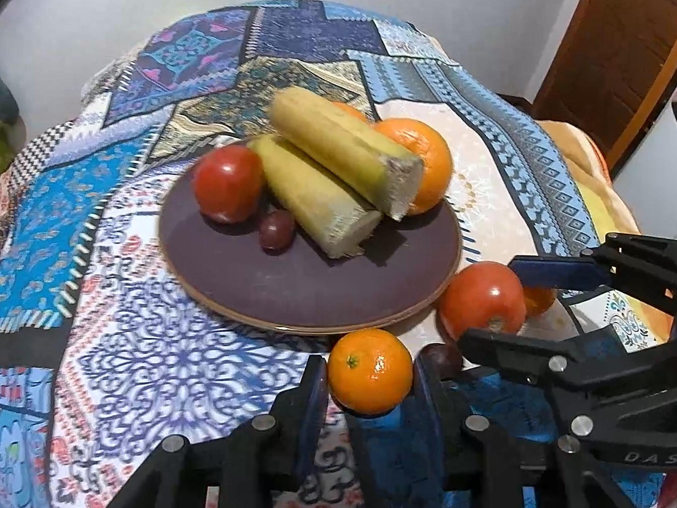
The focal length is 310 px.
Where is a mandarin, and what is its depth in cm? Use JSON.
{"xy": [370, 371], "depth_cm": 11.1}
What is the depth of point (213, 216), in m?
0.159
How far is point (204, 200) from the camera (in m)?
0.150
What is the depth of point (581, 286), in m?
0.138
